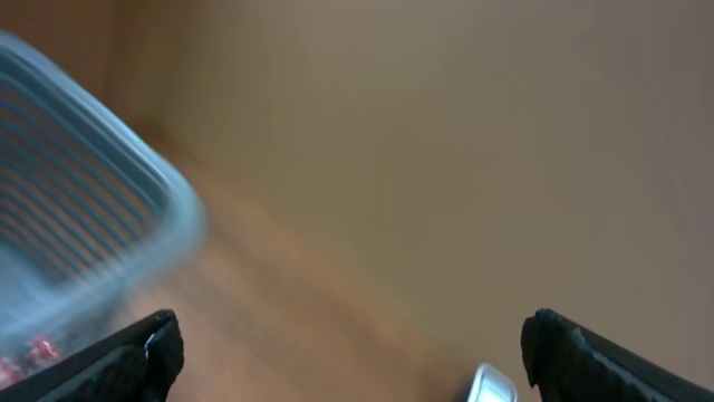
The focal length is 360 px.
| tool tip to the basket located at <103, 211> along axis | 24 cm |
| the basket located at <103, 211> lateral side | left |
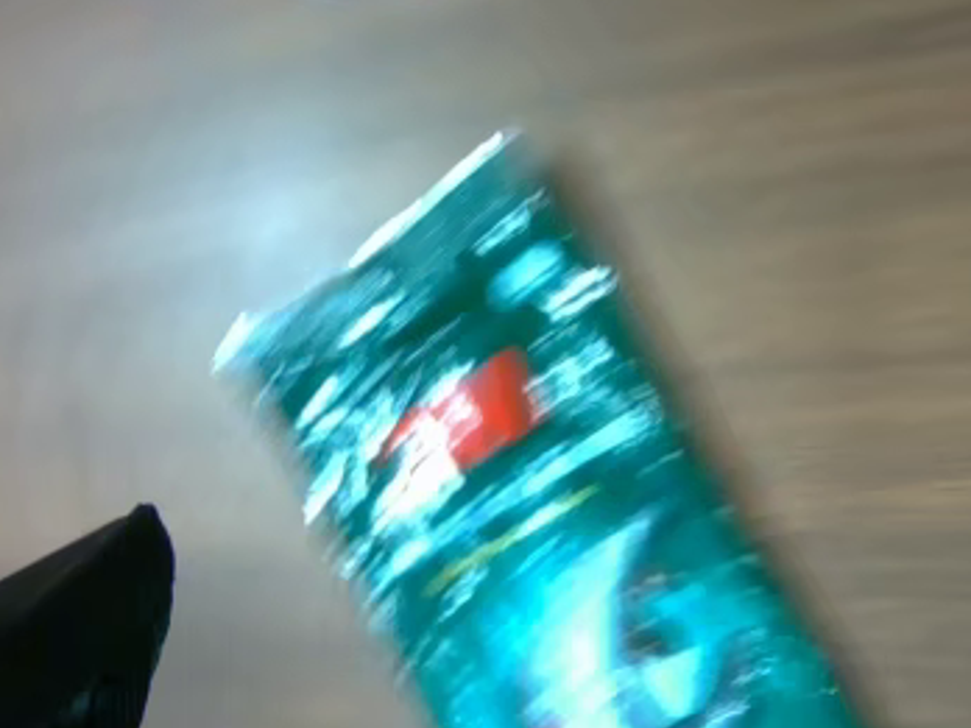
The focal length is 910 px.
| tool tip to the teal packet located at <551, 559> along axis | 16 cm |
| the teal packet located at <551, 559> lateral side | left |
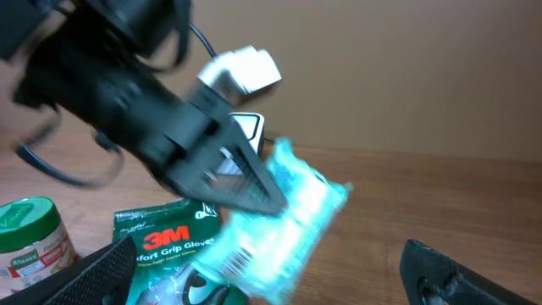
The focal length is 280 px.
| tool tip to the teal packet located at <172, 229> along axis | 21 cm |
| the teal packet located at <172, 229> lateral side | left |
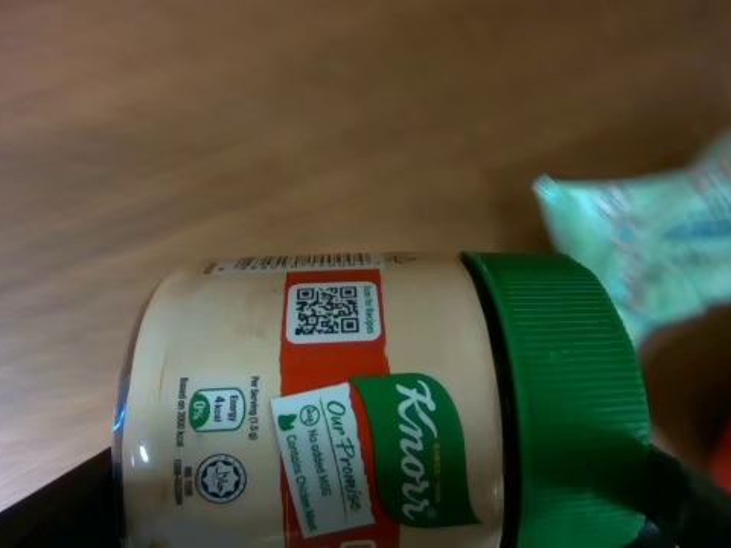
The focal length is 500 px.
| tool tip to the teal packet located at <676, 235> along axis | 16 cm |
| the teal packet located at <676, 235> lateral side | right |
